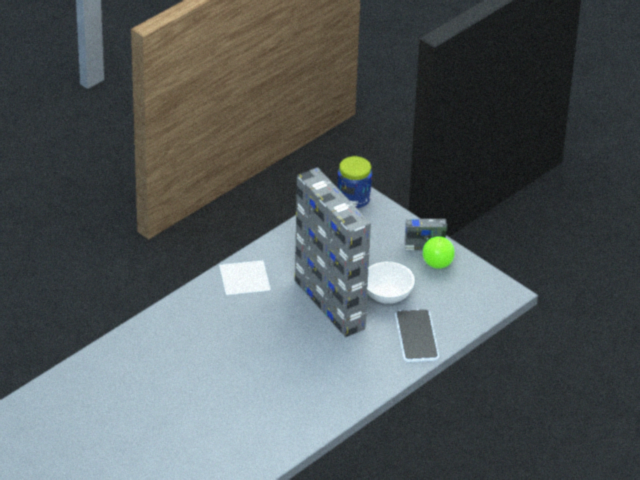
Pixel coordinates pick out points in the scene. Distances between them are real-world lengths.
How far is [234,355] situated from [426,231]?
55.4 cm

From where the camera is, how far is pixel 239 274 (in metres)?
5.477

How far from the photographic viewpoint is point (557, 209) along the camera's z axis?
23.040 feet

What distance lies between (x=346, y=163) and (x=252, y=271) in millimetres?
353

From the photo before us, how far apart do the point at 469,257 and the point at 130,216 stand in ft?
5.451

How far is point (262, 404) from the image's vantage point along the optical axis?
5.174 metres

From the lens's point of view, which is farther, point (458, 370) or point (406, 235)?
point (458, 370)

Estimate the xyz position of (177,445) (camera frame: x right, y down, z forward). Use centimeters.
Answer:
(-29.5, 42.5, 507.8)

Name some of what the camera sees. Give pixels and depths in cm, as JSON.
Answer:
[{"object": "bowl", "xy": [389, 282], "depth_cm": 546.3}, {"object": "box", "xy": [332, 252], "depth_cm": 524.4}]

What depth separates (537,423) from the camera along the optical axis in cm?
637.3

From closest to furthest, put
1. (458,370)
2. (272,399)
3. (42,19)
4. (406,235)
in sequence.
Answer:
(272,399)
(406,235)
(458,370)
(42,19)

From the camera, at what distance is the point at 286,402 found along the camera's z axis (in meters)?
5.180

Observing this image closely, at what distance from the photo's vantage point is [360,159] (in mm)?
5637

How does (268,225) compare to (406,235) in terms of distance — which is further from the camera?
(268,225)

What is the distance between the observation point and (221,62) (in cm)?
671.6

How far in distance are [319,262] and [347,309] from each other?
12.3 centimetres

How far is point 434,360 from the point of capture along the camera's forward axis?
5.284 metres

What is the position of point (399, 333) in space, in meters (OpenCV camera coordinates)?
(0.173, 0.203, 5.339)
